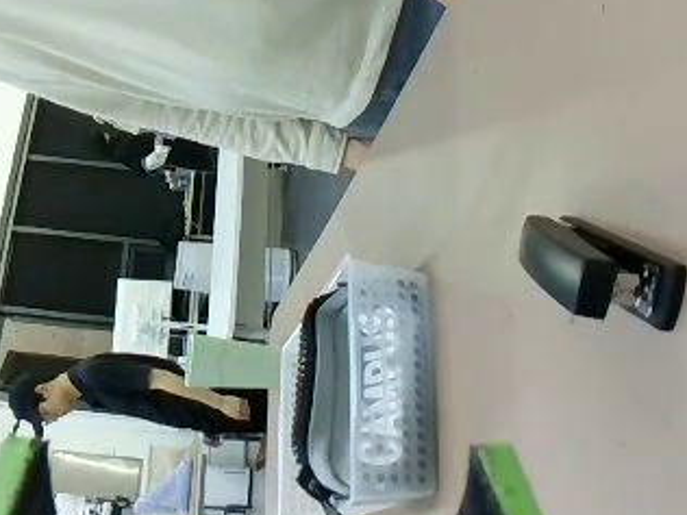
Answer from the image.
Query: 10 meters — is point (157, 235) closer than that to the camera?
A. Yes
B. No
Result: A
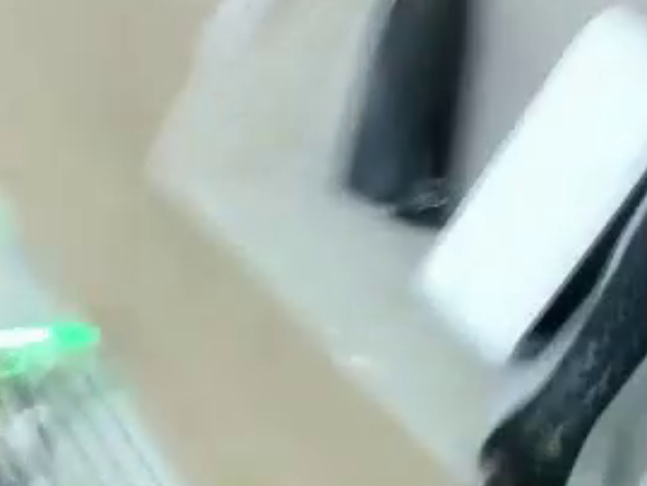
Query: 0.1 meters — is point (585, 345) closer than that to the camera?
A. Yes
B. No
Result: B
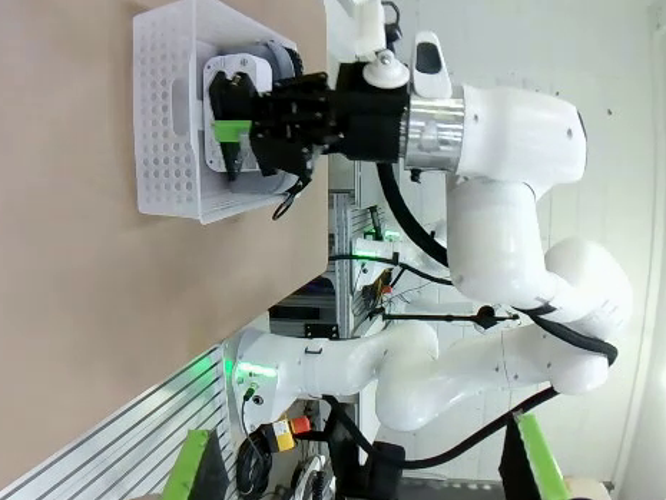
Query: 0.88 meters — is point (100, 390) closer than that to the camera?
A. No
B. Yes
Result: B
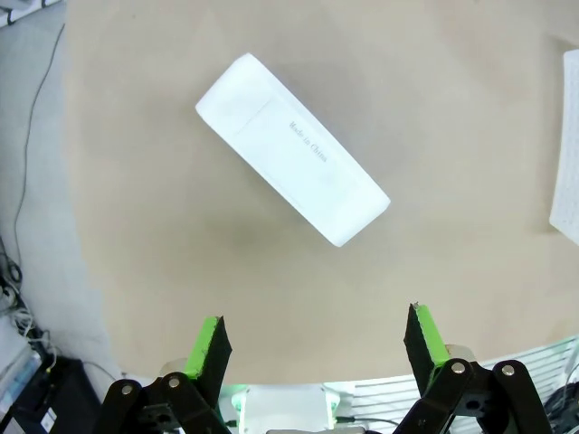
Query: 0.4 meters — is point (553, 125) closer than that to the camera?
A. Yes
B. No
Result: A
